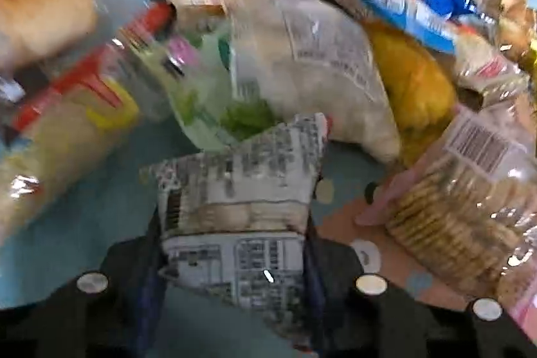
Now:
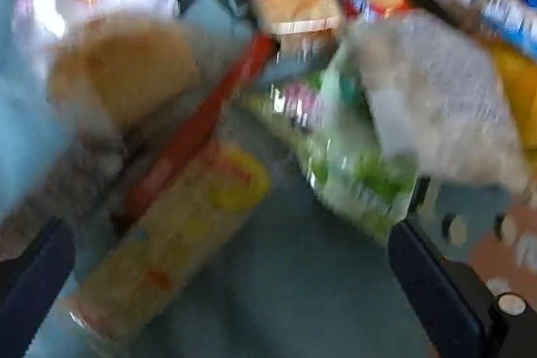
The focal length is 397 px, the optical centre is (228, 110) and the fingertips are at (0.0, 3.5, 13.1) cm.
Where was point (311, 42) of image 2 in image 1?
[208, 18]
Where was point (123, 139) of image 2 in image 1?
[27, 71]
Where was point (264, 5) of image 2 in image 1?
out of view
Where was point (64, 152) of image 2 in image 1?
out of view
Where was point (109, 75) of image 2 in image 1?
[21, 12]
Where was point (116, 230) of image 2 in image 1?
[4, 143]
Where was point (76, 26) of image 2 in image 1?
out of view
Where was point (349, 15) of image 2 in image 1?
out of view
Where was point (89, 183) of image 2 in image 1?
out of view
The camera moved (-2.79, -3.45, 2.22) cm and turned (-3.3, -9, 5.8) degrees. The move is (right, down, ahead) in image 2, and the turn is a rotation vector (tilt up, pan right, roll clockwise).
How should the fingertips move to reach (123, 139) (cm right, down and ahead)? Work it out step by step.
Same point in image 1: (27, 71)
Lens distortion: noticeable, but triangulation still works here
With the camera's turn undone = (27, 71) rotated by (3.3, 9, -5.8) degrees = (95, 67)
Shift in y = 67 - 139 = -72 px
Pixels from centre = 67 - 110 = -43 px
Depth = (focal length * move down - pixels from centre * move ahead) / shift = (397 * (-3.45) - (-43) * 2.22) / (-72) = (-1369.65 - (-95.46)) / (-72) = -1274.19 / (-72) = 17.7 cm
Right of the camera = (x - centre x) * depth / focal length = (123 - 228) * 17.7 / 397 = -4.7 cm
Down from the camera = (y - centre y) * depth / focal length = (139 - 110) * 17.7 / 397 = 1.3 cm
Offset = (right, down, depth) - fingertips = (-4.7, 1.3, 17.7) - (0.0, 3.5, 13.1) = (-4.7, -2.2, 4.6) cm
Between the fingers? no
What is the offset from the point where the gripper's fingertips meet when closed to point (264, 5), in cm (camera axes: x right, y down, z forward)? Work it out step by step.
Same point in image 1: out of view, so can't triangulate
Estimated depth ~ 22.5 cm
Right of the camera ~ 2.1 cm
Down from the camera ~ -6.1 cm
Offset = (right, down, depth) - fingertips = (2.1, -6.1, 22.5) - (0.0, 3.5, 13.1) = (2.1, -9.6, 9.4) cm
Between the fingers? no
